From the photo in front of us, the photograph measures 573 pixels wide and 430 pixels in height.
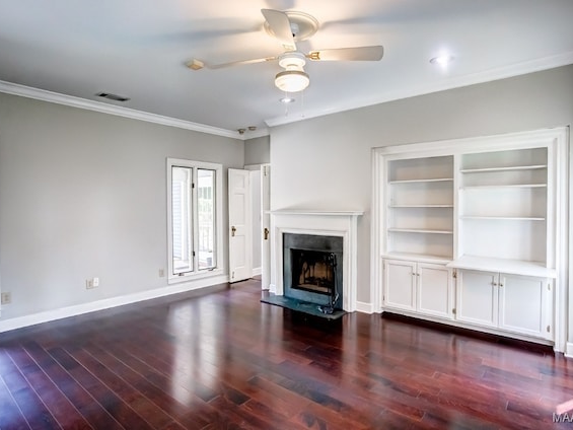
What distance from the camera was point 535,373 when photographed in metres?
2.97

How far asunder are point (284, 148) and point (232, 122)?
39.1 inches

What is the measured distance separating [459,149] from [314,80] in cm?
178

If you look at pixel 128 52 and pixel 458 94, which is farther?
pixel 458 94

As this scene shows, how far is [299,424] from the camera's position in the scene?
2.33 meters

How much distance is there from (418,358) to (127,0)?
3667 millimetres

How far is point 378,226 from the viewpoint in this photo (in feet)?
15.2

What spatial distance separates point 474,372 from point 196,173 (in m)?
4.82

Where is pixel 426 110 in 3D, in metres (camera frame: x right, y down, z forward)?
(1.63, -1.22, 4.15)

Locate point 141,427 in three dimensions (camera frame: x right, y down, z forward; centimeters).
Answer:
(-93, 136, 233)

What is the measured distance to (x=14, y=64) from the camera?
3491mm

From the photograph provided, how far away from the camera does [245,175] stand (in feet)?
22.4

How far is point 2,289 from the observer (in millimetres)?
4116

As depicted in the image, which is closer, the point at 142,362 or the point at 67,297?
the point at 142,362

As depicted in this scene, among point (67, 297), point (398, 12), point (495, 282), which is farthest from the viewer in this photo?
point (67, 297)

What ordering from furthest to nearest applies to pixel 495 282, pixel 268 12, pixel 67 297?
pixel 67 297
pixel 495 282
pixel 268 12

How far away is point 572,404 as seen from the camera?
2.52 m

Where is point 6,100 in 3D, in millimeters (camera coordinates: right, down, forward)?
(-3151, -1286, 4118)

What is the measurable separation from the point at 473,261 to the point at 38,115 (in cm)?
530

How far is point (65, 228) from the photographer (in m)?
4.59

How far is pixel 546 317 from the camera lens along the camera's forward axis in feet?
11.3

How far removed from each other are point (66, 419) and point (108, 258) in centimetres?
285

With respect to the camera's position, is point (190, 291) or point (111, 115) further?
point (190, 291)
